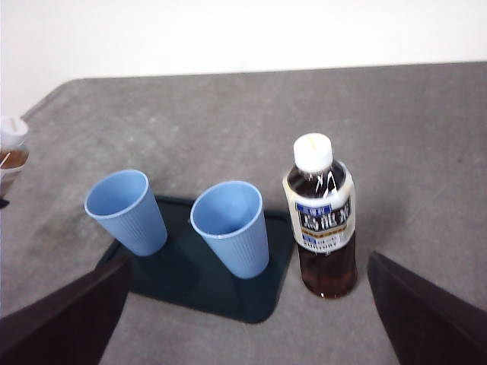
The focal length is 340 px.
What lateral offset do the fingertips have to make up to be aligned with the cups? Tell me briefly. From here, 14.6 cm to the left.
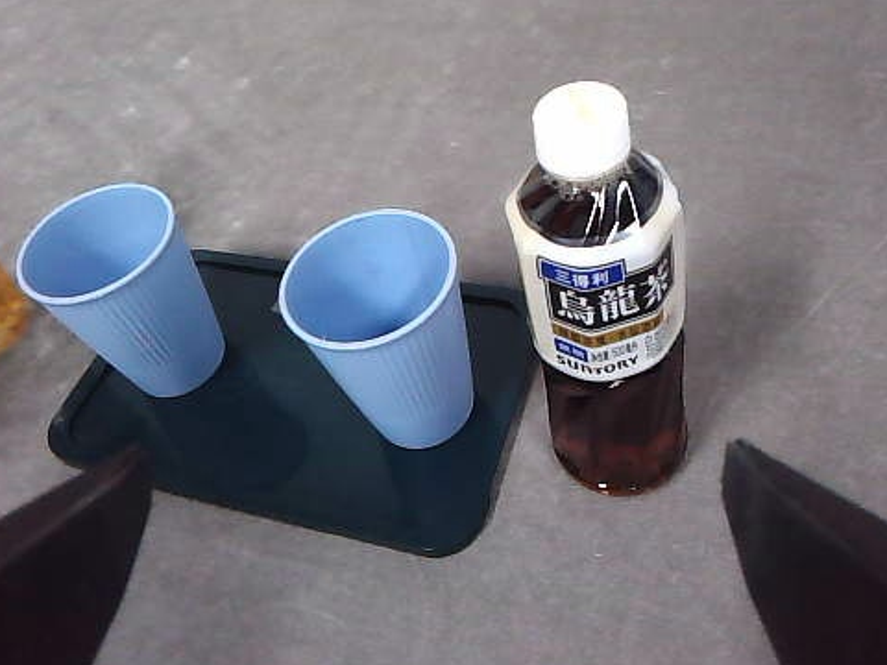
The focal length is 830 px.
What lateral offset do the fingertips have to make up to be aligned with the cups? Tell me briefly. From here, 15.2 cm to the left.
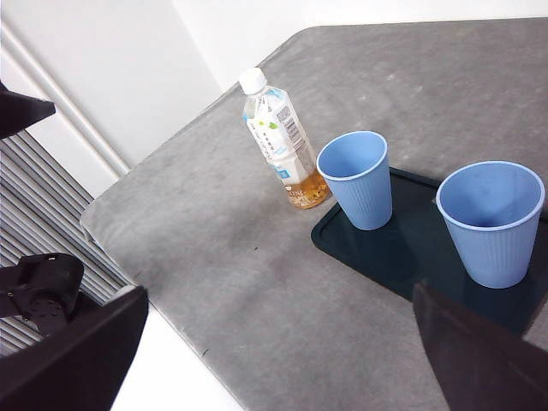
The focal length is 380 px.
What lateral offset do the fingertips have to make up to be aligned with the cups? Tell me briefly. From here, 8.3 cm to the right.
